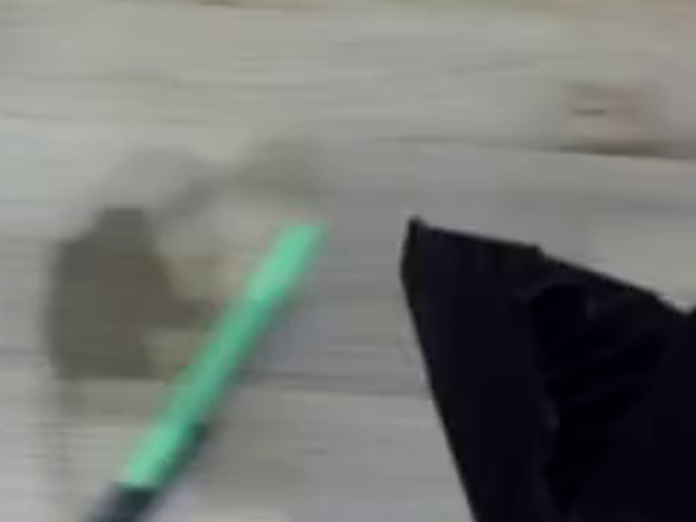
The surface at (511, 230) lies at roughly 396 millimeters from the camera.
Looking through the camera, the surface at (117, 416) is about 378 millimeters away.
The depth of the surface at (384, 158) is 390 millimeters.
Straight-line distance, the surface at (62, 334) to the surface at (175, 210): 61 millimeters.
